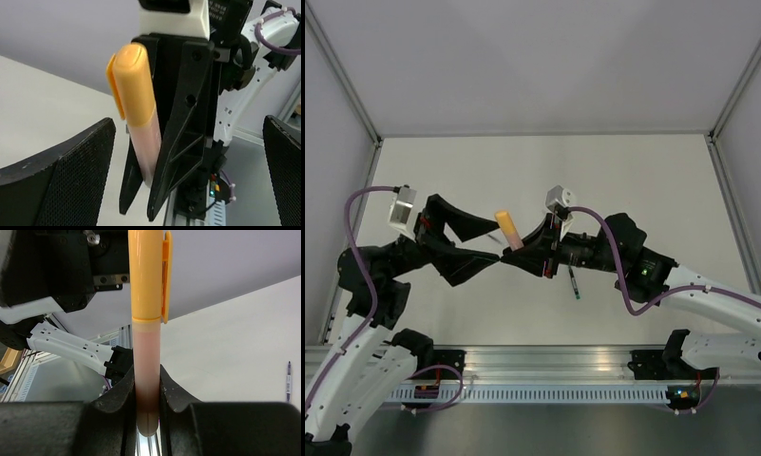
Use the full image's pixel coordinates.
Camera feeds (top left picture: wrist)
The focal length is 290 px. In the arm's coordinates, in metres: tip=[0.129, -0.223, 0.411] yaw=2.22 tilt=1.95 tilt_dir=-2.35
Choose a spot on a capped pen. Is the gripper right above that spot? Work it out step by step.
Capped pen: at (132, 88)
Going straight down, the gripper lands at: (153, 206)
Offset right in the image ≈ -0.031 m
Offset up in the image ≈ -0.001 m
Image right, in the arm's axes = (cos(yaw), sin(yaw)) = (cos(2.22), sin(2.22)) = (-0.605, 0.797)
Image up, in the arm's axes = (-sin(yaw), cos(yaw)) = (-0.797, -0.605)
Move = offset right * image right + offset up * image up = -0.031 * (-0.605, 0.797) + (-0.001) * (-0.797, -0.605) = (0.020, -0.024) m
Target = tip + move = (0.129, -0.223) + (0.020, -0.024) = (0.149, -0.247) m
Length of the move = sqrt(0.020^2 + (-0.024)^2) = 0.031 m
Lined up (within 0.02 m)? 0.031 >= 0.02, so no
